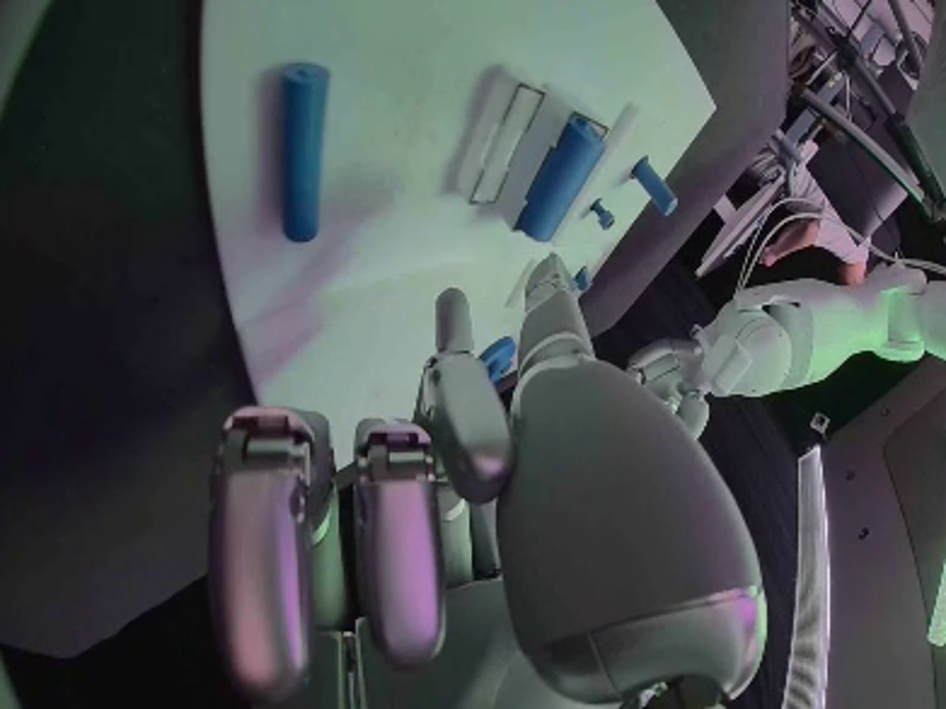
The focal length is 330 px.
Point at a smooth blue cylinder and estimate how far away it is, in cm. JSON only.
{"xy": [579, 146], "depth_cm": 14.3}
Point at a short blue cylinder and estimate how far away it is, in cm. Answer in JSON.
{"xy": [644, 175], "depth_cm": 23.5}
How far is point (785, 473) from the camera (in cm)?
198.3
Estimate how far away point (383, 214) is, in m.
0.135
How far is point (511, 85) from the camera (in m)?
0.113
